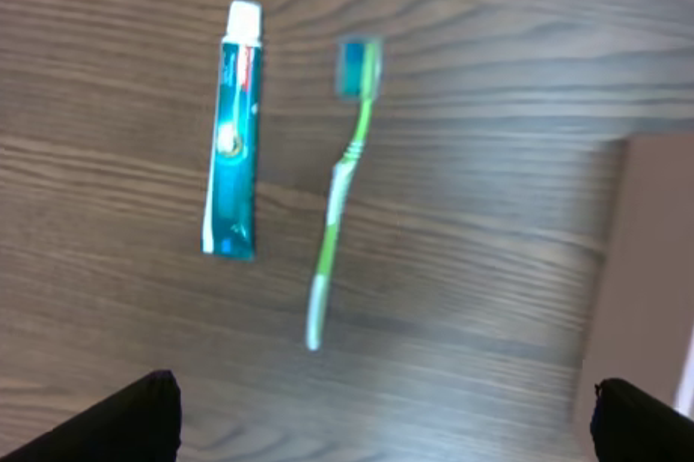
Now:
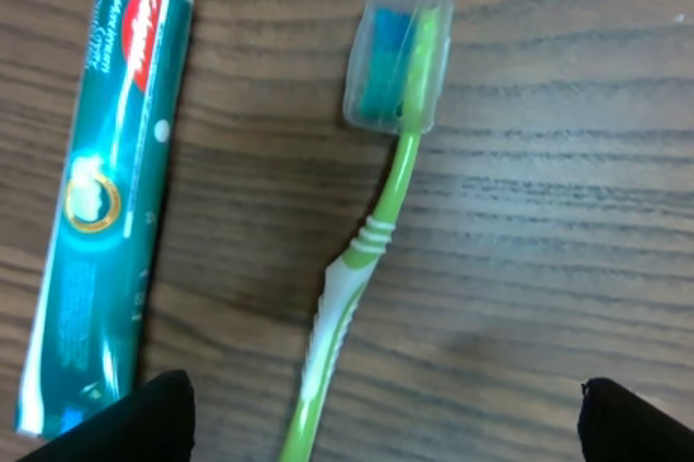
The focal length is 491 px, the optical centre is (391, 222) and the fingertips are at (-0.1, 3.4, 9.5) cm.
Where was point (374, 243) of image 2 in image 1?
[354, 153]
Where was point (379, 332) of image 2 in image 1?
[362, 195]
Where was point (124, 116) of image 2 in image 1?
[239, 105]
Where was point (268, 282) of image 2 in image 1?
[307, 175]
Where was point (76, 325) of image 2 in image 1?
[226, 198]
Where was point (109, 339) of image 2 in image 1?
[241, 204]
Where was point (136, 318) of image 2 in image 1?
[251, 195]
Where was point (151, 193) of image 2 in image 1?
[252, 137]
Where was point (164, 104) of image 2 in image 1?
[255, 96]
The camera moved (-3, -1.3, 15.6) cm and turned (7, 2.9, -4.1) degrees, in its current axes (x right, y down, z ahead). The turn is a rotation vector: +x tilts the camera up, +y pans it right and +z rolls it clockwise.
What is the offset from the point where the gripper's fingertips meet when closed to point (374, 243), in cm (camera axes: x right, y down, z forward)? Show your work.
In image 1: (354, 153)
Lens distortion: small
With the camera's turn undone = (354, 153) rotated by (-7, -2.9, 4.1) degrees = (332, 210)
Shift in x = 332 - 374 = -42 px
Pixels from centre = 332 - 391 = -59 px
Depth = (focal length * move right - pixels from centre * move ahead) / shift = (491 * (-3) - (-59) * 15.6) / (-42) = (-1473 - (-920.4)) / (-42) = -552.6 / (-42) = 13.2 cm
Right of the camera = (x - centre x) * depth / focal length = (374 - 391) * 13.2 / 491 = -0.5 cm
Down from the camera = (y - centre y) * depth / focal length = (243 - 222) * 13.2 / 491 = 0.6 cm
From the fingertips = (right, down, depth) - fingertips = (-0.5, 0.6, 13.2) - (-0.1, 3.4, 9.5) = (-0.4, -2.8, 3.7) cm
If I closed now, would that point be between the fingertips? no
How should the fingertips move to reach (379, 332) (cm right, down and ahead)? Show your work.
In image 1: (362, 195)
Lens distortion: small
With the camera's turn undone = (362, 195) rotated by (-7, -2.9, 4.1) degrees = (337, 252)
Shift in y = 252 - 332 = -80 px
Pixels from centre = 252 - 222 = 30 px
Depth = (focal length * move down - pixels from centre * move ahead) / shift = (491 * (-1.3) - 30 * 15.6) / (-80) = (-638.3 - 468) / (-80) = -1106.3 / (-80) = 13.8 cm
Right of the camera = (x - centre x) * depth / focal length = (379 - 391) * 13.8 / 491 = -0.3 cm
Down from the camera = (y - centre y) * depth / focal length = (332 - 222) * 13.8 / 491 = 3.1 cm
From the fingertips = (right, down, depth) - fingertips = (-0.3, 3.1, 13.8) - (-0.1, 3.4, 9.5) = (-0.2, -0.3, 4.3) cm
If I closed now, would that point be between the fingertips? no
